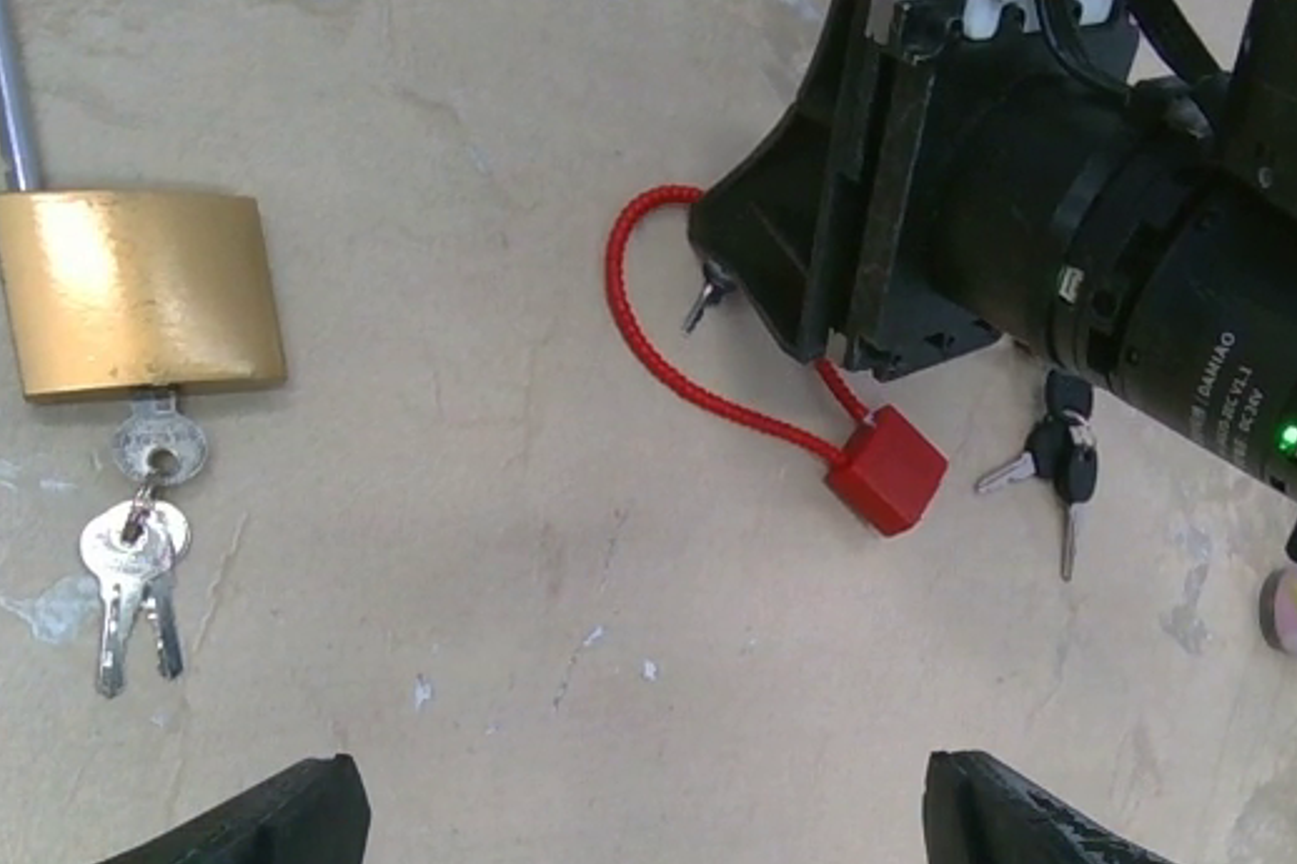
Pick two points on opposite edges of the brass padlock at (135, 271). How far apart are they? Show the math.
Physical size: about 4.4 cm
Opposite edges: (130, 191), (143, 386)
Apparent size = sqrt((143 - 130)^2 + (386 - 191)^2) = 195 px
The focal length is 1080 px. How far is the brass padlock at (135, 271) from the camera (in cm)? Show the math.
Distance = focal length * physical size / apparent size = 1080 * 4.4 / 195 = 24.4 cm
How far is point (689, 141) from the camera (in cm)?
34.1
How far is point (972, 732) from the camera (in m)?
0.40
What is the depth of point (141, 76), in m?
0.26
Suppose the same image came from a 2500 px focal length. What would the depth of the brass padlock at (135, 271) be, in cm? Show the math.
Distance = focal length * physical size / apparent size = 2500 * 4.4 / 195 = 56.4 cm
